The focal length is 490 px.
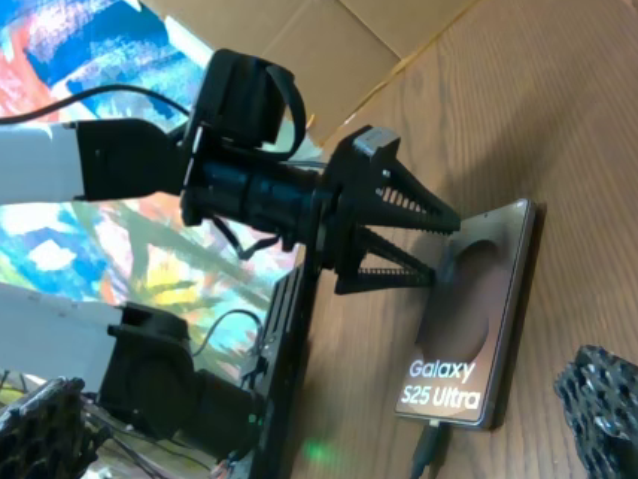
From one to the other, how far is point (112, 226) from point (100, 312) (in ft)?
2.811

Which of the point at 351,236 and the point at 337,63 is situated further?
the point at 337,63

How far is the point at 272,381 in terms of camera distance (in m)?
0.457

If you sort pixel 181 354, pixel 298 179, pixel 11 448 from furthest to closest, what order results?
pixel 181 354 > pixel 298 179 > pixel 11 448

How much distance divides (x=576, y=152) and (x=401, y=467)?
0.246m

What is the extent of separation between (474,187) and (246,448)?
297mm

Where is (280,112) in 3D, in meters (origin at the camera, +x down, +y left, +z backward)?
(-0.097, 0.029, -0.368)

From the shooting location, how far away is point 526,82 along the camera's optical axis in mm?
451

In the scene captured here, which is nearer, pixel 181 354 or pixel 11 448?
pixel 11 448

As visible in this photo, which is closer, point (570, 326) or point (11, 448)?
point (11, 448)

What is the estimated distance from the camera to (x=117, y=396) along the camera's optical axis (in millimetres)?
355

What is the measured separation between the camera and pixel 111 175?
326 millimetres

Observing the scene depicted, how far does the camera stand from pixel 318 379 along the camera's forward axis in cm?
45.0

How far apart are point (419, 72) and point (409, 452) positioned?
539mm

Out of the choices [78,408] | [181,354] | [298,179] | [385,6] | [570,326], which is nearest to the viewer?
[78,408]

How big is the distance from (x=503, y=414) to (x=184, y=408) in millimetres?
241

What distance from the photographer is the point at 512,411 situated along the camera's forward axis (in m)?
0.271

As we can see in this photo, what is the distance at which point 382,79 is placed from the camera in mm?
789

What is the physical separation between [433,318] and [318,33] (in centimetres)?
56.6

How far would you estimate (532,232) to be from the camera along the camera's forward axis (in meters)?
0.335

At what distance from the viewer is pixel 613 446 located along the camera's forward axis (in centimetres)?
8.3

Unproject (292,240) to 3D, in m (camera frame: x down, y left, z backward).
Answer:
(0.001, 0.020, -0.361)

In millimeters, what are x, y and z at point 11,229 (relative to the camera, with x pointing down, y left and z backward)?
(-27, 798, -1223)
